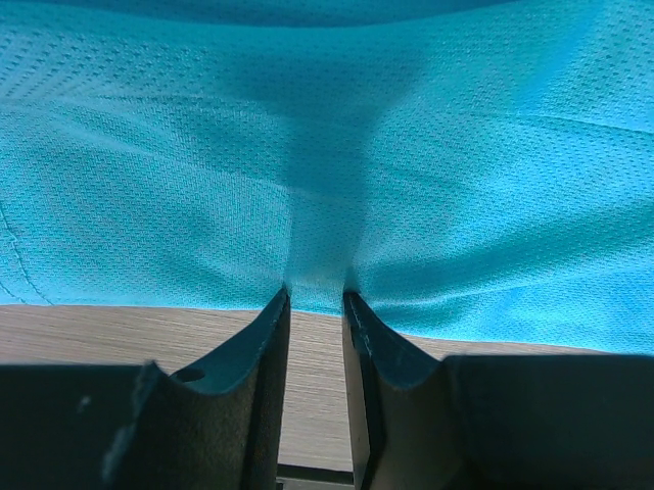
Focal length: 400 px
From where this photo was taken, how far away is the point at (172, 148)?
0.099 meters

From where this photo was taken, how far away is the point at (536, 76)?
0.082 meters

From where this photo was taken, how far away is the point at (108, 190)?
0.112 meters

From where this photo was taken, how far away is the point at (347, 227)?
0.115 meters

From where this photo was taken, how far away is the point at (633, 107)?
0.085 meters

From where this photo was taken, how far away is the point at (453, 66)?
0.081 meters

